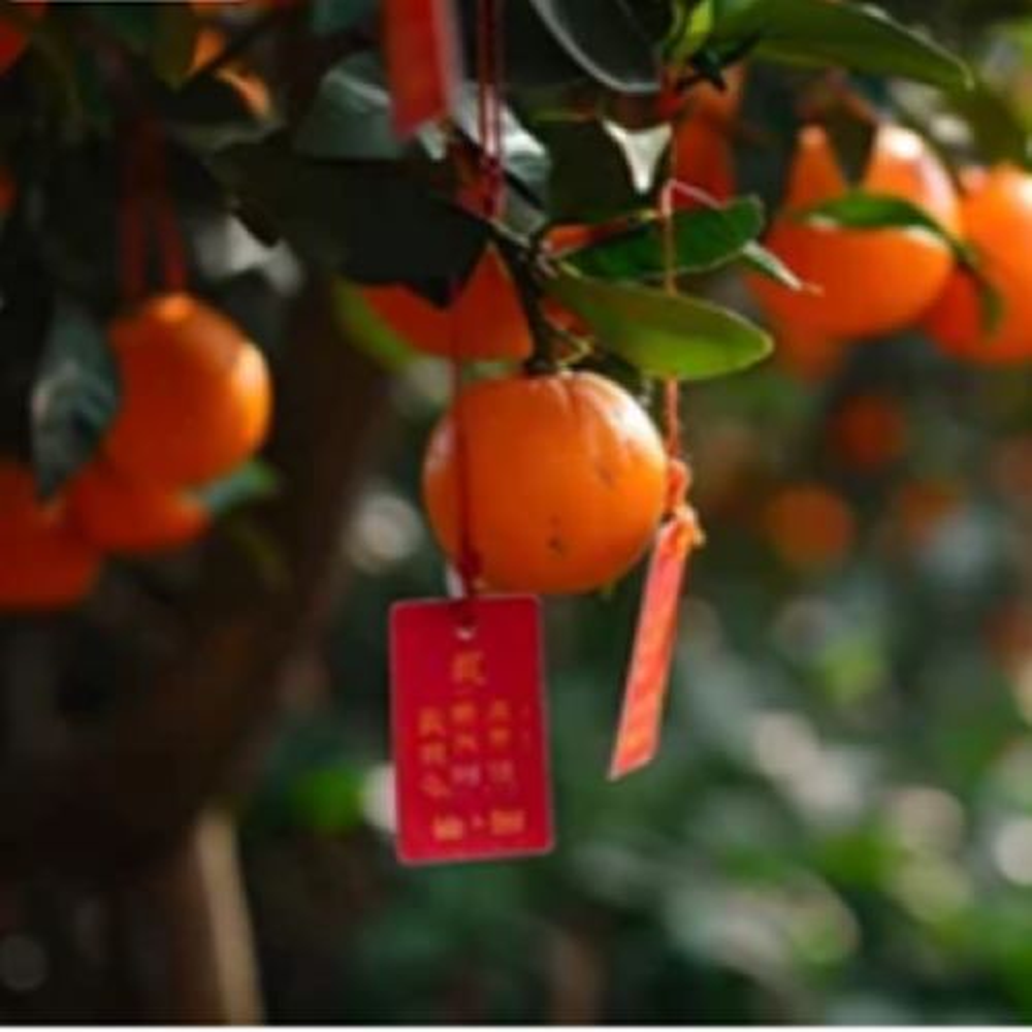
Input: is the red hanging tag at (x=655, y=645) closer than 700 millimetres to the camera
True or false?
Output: false
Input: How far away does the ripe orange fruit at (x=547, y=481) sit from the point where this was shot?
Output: Approximately 1127 millimetres.
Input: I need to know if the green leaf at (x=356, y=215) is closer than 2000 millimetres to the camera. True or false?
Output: true
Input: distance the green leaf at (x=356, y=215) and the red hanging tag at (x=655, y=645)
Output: Around 140 millimetres, point to point.
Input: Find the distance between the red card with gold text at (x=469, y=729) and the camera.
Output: Maybe 1148 millimetres.
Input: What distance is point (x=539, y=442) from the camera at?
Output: It's roughly 1127 millimetres from the lens.
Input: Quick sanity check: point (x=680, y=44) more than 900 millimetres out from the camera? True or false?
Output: true
